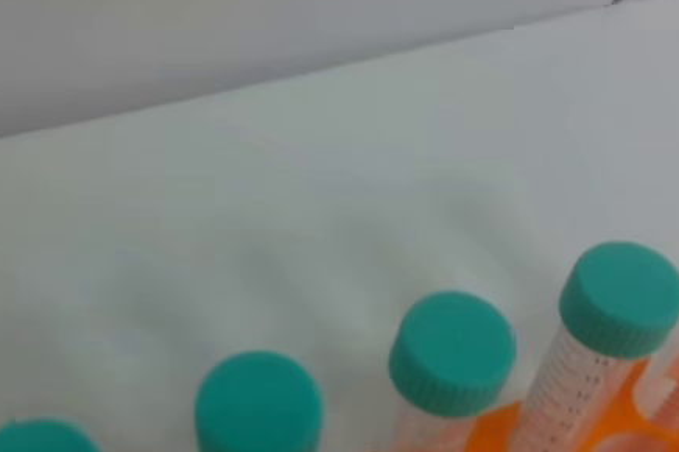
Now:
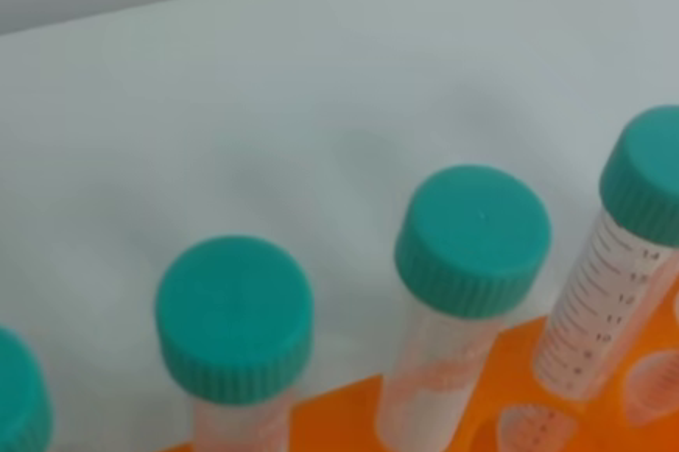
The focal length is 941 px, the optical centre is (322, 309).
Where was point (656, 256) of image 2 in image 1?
[605, 363]
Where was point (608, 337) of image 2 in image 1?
[570, 425]
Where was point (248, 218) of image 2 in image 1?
[258, 298]
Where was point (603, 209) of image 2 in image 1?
[562, 324]
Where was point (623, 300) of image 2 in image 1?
[581, 396]
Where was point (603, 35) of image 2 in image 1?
[582, 128]
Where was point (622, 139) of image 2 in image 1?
[575, 270]
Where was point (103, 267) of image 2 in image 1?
[127, 342]
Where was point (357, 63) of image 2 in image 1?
[358, 153]
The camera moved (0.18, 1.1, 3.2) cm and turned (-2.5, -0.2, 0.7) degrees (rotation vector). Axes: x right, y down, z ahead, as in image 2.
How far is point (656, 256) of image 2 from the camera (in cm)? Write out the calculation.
Same point in image 1: (605, 363)
Lens distortion: small
Corrected for the turn = (605, 363) rotated by (2.5, 0.2, -0.7) degrees = (609, 318)
Disparity in y = 318 - 256 = 62 px
Pixels from centre = 318 - 309 = 9 px
Depth = (focal length × move down - pixels from centre × move ahead) / disparity = (941 × 1.1 - 9 × 3.2) / 62 = (1035.1 - 28.8) / 62 = 1006.3 / 62 = 16.2 cm
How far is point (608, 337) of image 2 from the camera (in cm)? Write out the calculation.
Same point in image 1: (570, 425)
Lens distortion: small
Corrected for the turn = (570, 425) rotated by (2.5, 0.2, -0.7) degrees = (574, 381)
Disparity in y = 381 - 337 = 44 px
Pixels from centre = 381 - 309 = 72 px
Depth = (focal length × move down - pixels from centre × move ahead) / disparity = (941 × 1.1 - 72 × 3.2) / 44 = (1035.1 - 230.4) / 44 = 804.7 / 44 = 18.3 cm
